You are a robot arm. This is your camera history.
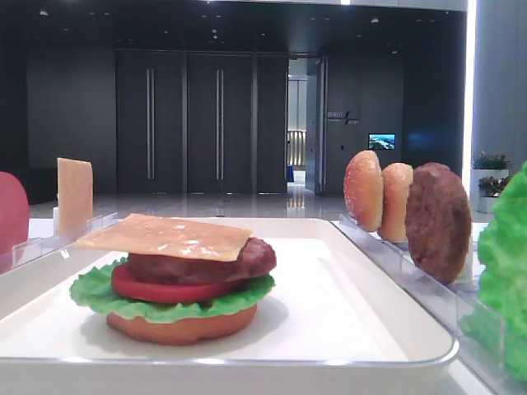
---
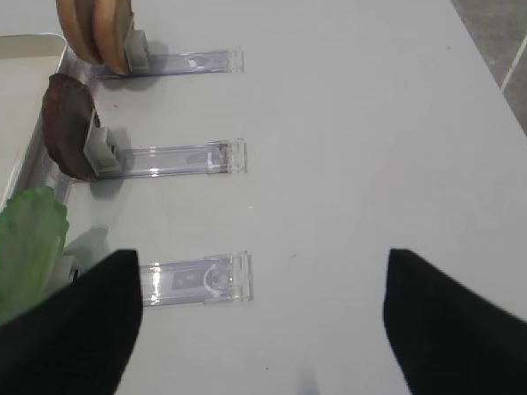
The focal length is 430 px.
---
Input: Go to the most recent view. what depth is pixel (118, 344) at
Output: approximately 4.2 in
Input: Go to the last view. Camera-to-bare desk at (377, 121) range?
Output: approximately 17.2 in
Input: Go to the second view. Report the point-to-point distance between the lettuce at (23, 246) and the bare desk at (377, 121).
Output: approximately 13.0 in
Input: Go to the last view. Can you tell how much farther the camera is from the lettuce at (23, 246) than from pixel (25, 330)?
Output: approximately 7.8 in
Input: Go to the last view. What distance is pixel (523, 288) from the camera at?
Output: approximately 13.0 in
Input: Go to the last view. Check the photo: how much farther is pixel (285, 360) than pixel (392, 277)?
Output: approximately 7.6 in
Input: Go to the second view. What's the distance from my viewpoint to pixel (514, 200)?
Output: approximately 14.8 in
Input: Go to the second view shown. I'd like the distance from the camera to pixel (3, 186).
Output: approximately 16.0 in
